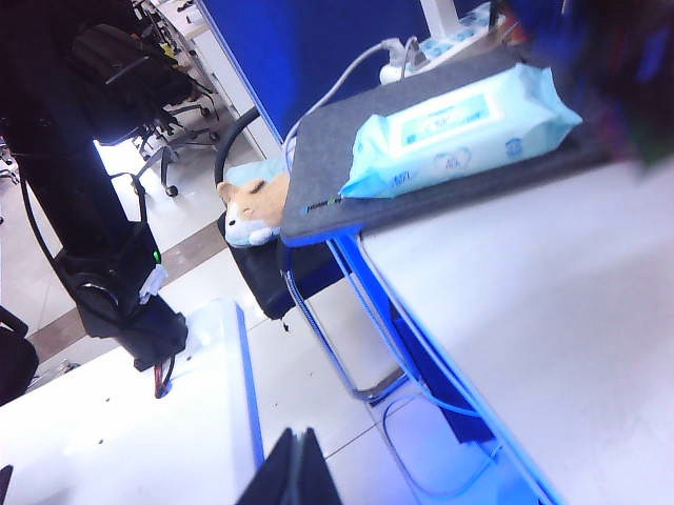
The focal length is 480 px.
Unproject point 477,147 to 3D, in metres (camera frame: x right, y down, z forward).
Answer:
(0.127, -0.097, 0.452)

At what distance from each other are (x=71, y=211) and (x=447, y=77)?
487mm

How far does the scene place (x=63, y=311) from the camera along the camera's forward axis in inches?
85.48

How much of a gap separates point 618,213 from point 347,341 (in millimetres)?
1137

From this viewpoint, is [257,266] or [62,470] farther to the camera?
[257,266]

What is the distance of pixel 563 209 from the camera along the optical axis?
42.9cm

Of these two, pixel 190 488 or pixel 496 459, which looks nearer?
pixel 190 488

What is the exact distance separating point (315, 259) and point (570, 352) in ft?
2.547

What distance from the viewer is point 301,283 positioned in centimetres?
106.8

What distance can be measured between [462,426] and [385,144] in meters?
0.778

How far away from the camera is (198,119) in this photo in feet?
10.170

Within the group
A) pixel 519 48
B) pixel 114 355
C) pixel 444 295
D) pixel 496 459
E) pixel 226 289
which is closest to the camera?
pixel 444 295

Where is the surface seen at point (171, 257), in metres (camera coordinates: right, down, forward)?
(-0.817, 0.030, 2.281)

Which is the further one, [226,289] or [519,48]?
[226,289]

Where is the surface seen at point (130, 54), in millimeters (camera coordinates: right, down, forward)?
(-1030, -953, 2328)

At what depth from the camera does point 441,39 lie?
0.742 m

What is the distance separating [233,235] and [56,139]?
869 mm

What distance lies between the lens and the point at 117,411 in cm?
48.4

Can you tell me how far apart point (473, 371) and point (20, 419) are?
513 millimetres

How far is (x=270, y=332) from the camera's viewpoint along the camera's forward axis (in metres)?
1.672

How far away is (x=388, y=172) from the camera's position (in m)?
0.482

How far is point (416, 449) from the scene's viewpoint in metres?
1.165

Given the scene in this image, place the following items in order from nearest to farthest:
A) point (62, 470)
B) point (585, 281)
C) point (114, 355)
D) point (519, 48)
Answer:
point (585, 281) < point (62, 470) < point (114, 355) < point (519, 48)
